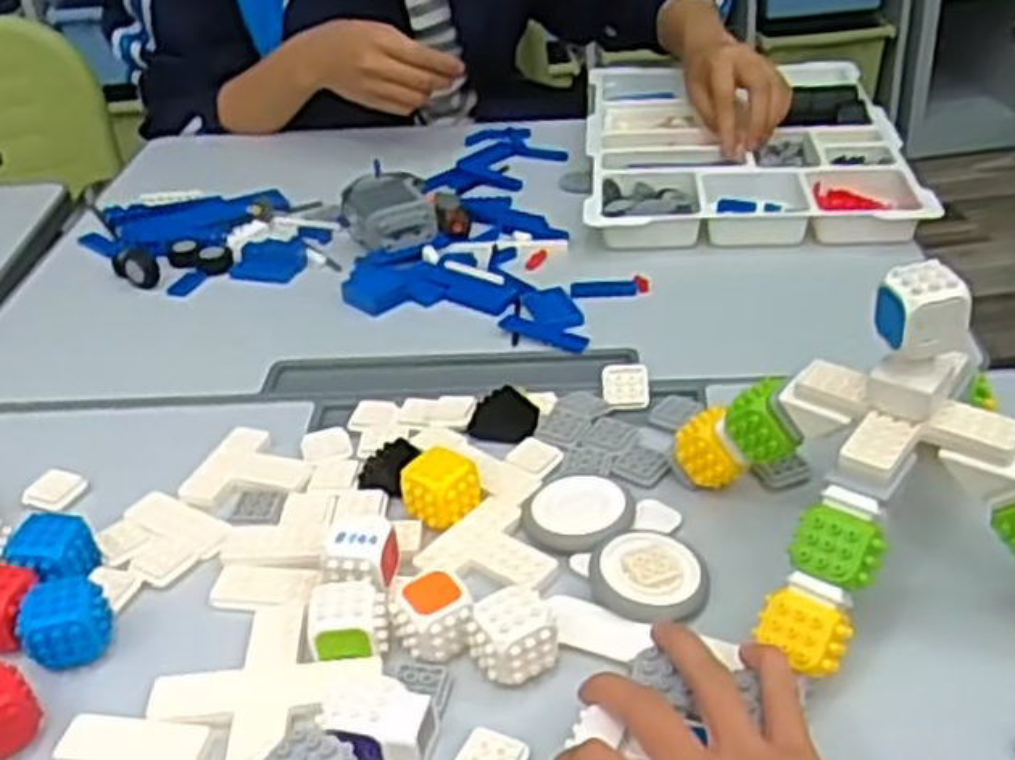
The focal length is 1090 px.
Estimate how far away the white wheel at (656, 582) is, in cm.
53.8
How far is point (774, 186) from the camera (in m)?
0.960
